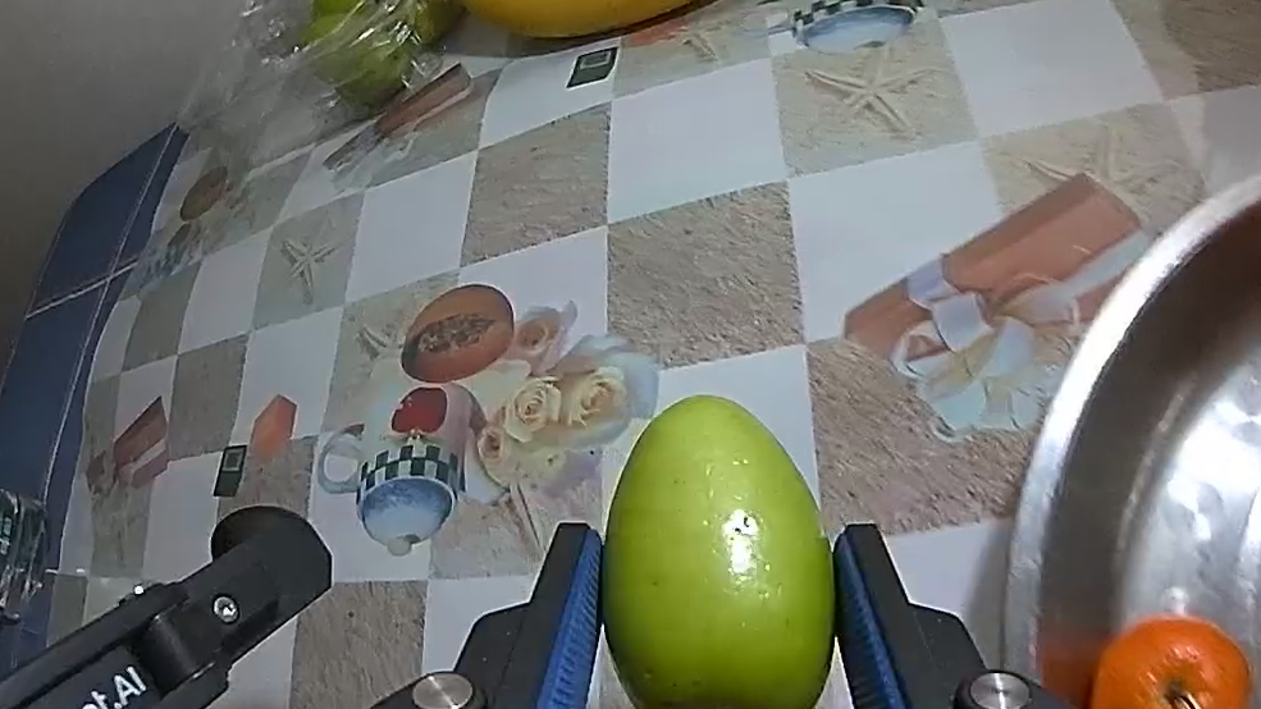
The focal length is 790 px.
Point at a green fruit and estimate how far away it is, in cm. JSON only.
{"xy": [716, 582], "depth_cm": 10.5}
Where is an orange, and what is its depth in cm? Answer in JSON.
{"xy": [1172, 675], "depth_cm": 13.3}
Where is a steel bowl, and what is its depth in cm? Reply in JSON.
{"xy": [1242, 392], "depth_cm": 17.6}
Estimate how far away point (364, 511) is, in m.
0.266
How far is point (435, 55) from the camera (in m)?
0.392
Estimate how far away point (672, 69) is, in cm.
30.5
